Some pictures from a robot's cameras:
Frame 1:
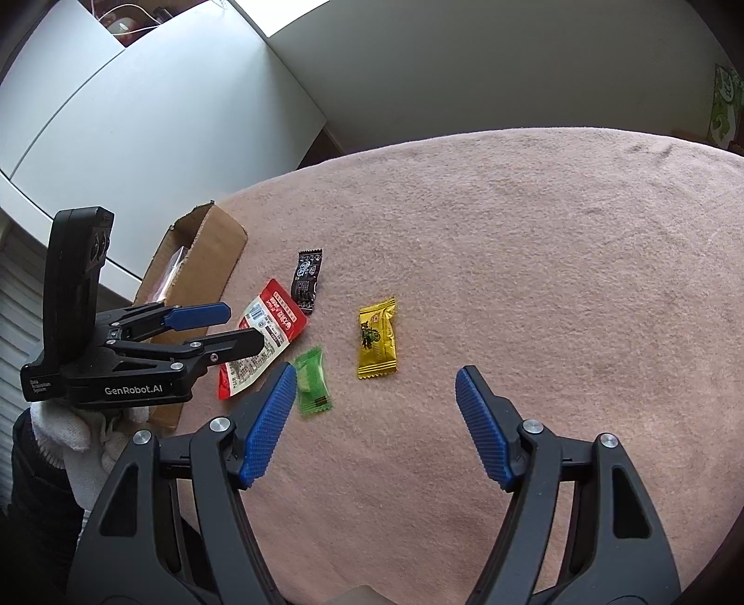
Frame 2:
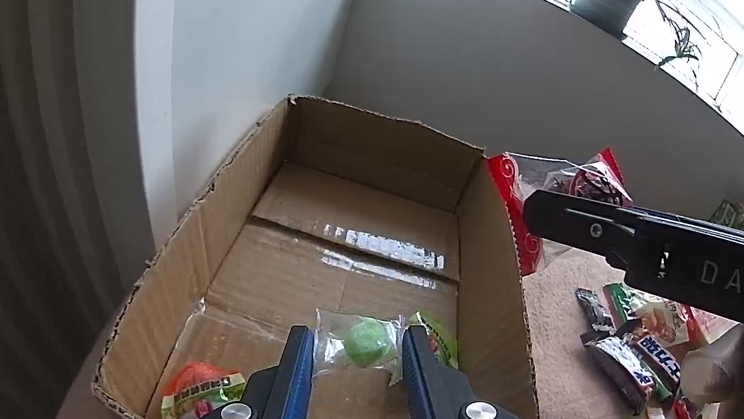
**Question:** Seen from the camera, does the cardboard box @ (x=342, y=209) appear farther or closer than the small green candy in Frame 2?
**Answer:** Farther

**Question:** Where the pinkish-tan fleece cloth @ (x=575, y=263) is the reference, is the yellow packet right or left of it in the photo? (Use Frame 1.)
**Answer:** Left

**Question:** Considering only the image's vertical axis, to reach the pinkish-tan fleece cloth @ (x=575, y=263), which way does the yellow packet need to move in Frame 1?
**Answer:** Up

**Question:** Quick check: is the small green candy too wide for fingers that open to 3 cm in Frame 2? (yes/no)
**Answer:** No

